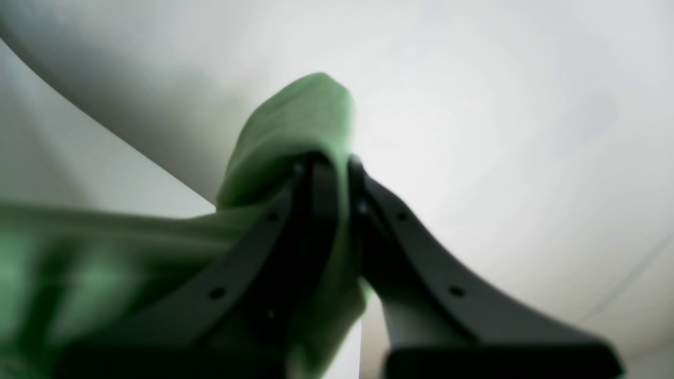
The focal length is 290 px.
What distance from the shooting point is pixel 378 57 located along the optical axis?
0.427 m

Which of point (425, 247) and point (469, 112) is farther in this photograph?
point (469, 112)

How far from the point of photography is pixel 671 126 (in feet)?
1.401

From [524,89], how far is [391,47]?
0.209 metres

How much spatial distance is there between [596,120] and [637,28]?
129mm

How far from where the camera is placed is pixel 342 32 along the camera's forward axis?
1.347 feet

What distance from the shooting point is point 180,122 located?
0.544m

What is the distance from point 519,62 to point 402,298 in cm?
46.2

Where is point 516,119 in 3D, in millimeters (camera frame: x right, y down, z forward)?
(286, -113, 459)

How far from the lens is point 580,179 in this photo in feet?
1.679

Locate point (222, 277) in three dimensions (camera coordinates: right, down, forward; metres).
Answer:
(-0.025, 0.019, 0.064)

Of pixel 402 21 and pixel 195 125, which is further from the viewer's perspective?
pixel 195 125

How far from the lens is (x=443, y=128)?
48.9 centimetres

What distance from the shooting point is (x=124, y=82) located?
1.663ft

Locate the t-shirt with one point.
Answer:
[295,132]

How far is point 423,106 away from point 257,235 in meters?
0.447

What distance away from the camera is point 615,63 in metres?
0.390
